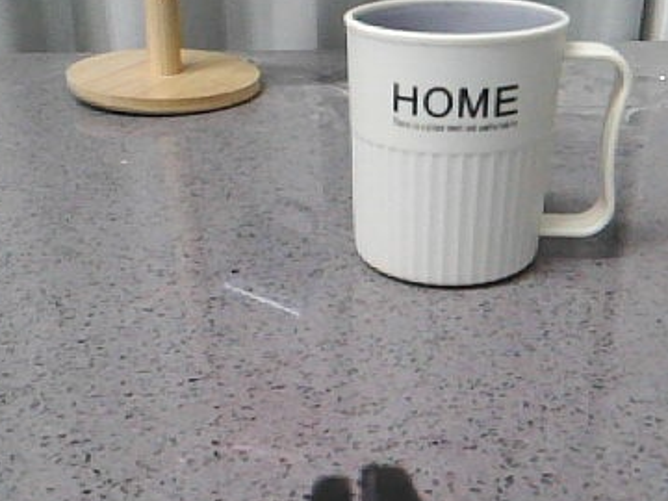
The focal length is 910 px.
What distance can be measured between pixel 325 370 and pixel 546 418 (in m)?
0.07

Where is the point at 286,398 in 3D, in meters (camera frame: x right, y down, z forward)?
(-0.014, 0.045, 0.276)

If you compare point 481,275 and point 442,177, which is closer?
point 442,177

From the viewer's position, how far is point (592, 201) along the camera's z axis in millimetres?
419

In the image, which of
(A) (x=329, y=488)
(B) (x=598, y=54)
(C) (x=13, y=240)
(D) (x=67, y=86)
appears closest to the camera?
(A) (x=329, y=488)

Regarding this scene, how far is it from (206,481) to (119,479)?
0.077 feet

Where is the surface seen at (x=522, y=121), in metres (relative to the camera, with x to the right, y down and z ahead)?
(0.065, -0.044, 0.313)

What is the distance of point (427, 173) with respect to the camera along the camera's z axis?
0.32 meters

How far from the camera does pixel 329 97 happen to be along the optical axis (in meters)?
0.60

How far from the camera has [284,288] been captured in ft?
1.13

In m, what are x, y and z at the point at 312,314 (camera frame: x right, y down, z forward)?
(-0.008, 0.023, 0.325)

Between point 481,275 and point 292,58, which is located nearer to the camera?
point 481,275

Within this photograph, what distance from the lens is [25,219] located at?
41.3 cm

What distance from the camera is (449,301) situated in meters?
0.33

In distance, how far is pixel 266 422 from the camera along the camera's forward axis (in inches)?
10.38

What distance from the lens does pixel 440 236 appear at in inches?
12.93

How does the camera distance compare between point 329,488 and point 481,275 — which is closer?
point 329,488

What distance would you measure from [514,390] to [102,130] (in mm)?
341

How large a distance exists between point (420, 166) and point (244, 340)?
0.09 meters

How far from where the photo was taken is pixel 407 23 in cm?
36.1

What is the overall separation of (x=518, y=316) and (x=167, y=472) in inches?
5.47

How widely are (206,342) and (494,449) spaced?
10.9 cm

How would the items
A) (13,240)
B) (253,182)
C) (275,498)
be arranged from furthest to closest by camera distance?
(253,182) > (13,240) > (275,498)
